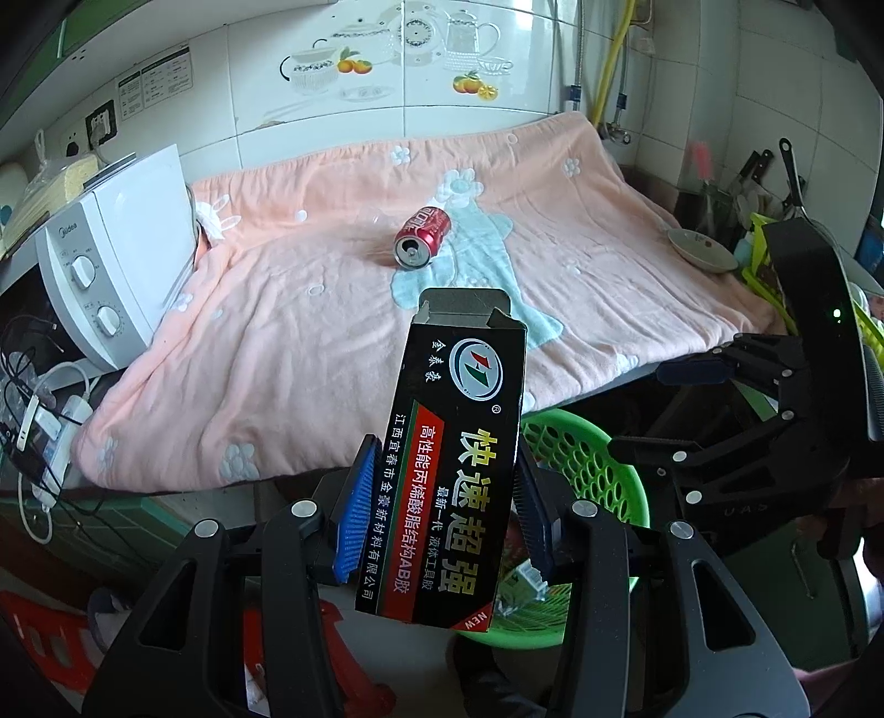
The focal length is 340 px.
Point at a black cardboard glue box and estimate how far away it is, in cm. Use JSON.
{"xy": [453, 459], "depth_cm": 10.2}
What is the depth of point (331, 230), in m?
0.576
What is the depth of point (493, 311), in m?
0.130
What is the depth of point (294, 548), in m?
0.061
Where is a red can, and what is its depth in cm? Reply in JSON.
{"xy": [421, 236], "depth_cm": 43.8}
